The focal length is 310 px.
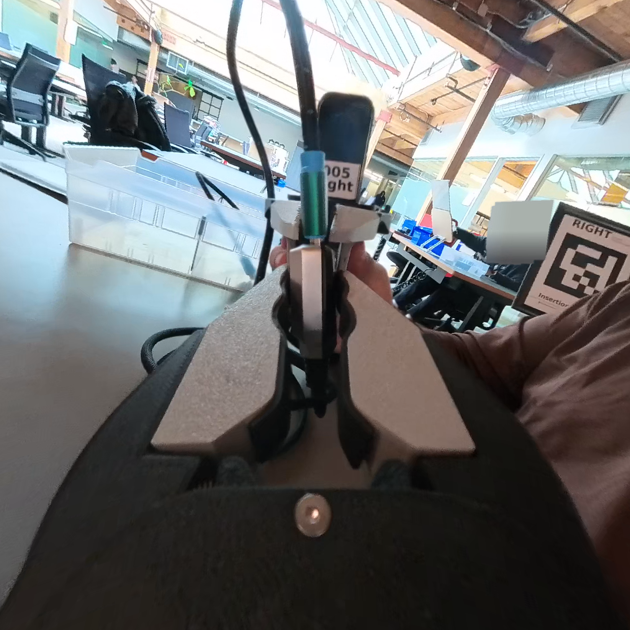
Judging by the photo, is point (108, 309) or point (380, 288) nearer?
point (380, 288)

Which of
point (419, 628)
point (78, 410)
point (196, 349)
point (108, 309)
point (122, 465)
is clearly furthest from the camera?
point (108, 309)

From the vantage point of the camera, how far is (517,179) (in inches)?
188.62

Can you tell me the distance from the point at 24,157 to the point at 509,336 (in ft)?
2.813

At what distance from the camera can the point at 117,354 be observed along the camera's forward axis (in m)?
0.233

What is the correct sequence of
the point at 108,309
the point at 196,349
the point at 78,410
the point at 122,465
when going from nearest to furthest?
the point at 122,465, the point at 196,349, the point at 78,410, the point at 108,309

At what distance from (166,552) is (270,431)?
2.9 centimetres

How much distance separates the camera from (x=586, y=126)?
3.590m

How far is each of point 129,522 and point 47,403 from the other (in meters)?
0.177

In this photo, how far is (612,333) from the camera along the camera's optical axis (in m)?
0.317

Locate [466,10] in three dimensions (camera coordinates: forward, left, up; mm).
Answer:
(3181, -1648, 3338)

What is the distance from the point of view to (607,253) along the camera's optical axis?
0.775 meters

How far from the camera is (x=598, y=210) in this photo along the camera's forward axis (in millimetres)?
3955

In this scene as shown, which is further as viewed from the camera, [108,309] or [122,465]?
[108,309]

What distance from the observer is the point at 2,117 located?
8.428ft

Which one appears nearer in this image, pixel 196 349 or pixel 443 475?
pixel 443 475

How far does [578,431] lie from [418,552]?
1.117 ft

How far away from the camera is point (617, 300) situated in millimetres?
322

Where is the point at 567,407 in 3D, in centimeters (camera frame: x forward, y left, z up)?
(30.8, -24.9, -8.9)

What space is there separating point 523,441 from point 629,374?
1.080 ft

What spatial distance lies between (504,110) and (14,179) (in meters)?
5.268

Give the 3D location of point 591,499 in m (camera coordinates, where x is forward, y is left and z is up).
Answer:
(0.247, -0.214, -0.142)

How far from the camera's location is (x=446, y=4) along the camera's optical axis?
3147 mm
